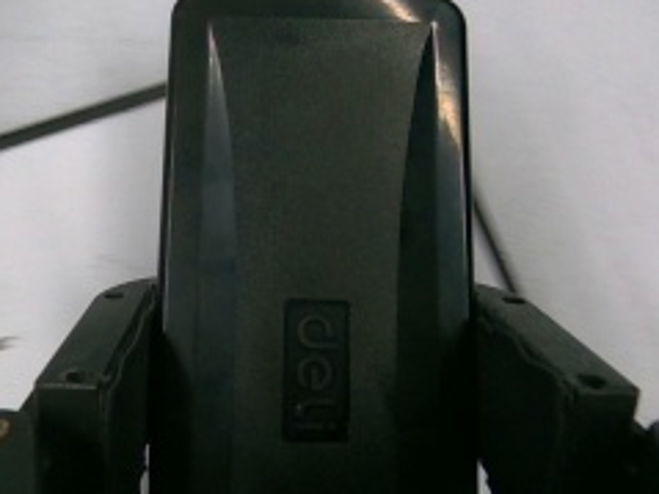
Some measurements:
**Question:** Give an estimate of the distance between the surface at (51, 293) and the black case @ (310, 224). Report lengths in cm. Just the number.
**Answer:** 5.9

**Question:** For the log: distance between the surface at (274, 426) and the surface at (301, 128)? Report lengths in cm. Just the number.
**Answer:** 4.0

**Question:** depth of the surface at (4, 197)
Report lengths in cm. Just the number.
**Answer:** 11.1

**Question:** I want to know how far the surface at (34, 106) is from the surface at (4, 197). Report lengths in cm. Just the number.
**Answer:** 2.1

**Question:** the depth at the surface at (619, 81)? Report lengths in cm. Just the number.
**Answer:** 15.7

